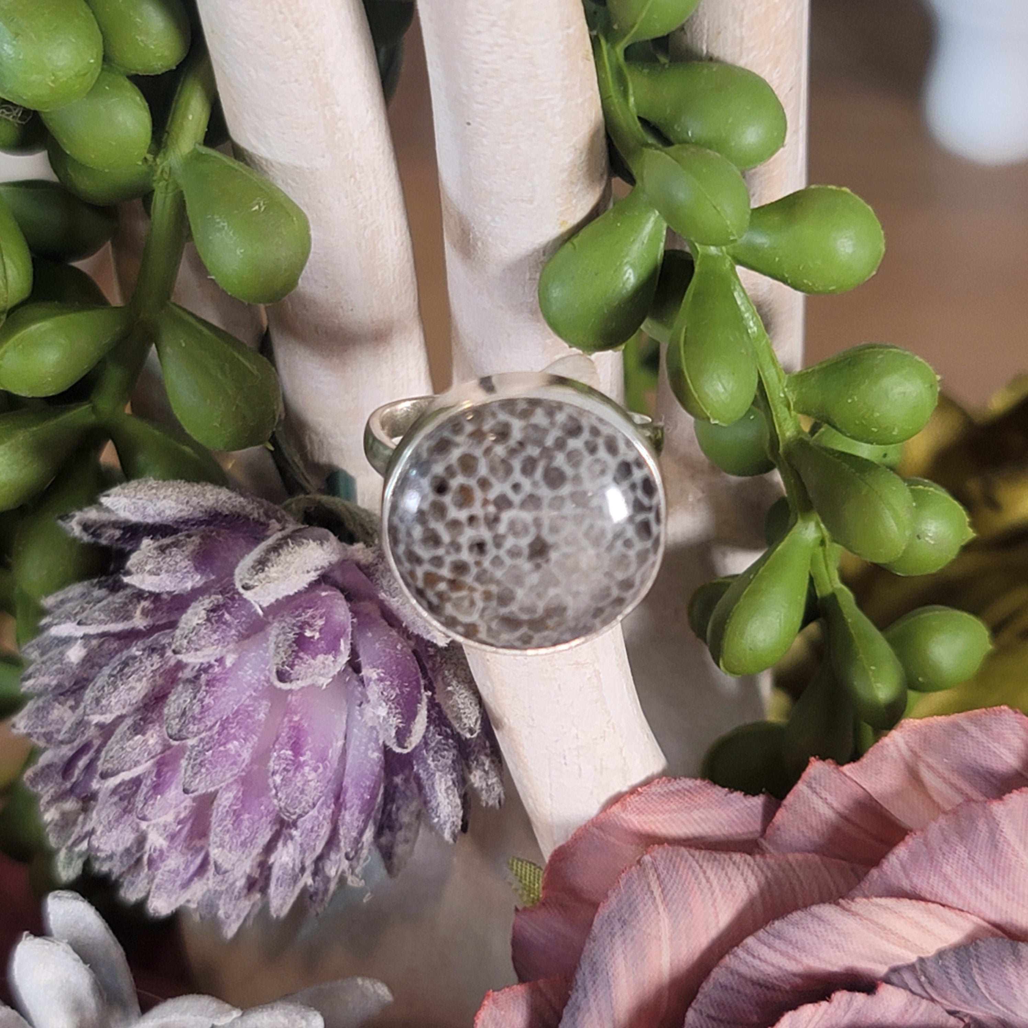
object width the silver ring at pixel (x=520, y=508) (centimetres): 2
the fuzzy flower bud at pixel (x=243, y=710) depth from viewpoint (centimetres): 13
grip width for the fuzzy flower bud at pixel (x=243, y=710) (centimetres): 4
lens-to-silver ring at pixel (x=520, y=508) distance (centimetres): 11
